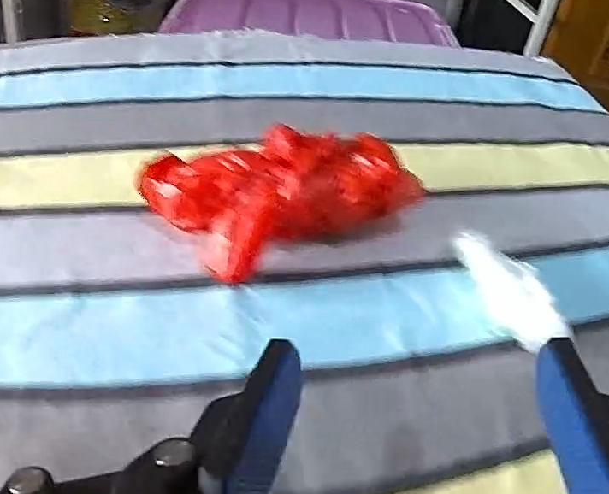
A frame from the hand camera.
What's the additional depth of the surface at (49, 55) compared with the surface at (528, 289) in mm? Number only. 144
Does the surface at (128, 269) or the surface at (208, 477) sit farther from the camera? surface at (128, 269)
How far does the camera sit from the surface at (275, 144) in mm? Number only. 224
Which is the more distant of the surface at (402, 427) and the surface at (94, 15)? surface at (94, 15)
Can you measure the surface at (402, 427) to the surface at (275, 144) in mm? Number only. 127
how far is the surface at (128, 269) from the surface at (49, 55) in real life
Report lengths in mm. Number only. 234
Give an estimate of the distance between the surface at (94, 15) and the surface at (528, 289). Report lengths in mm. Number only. 1140
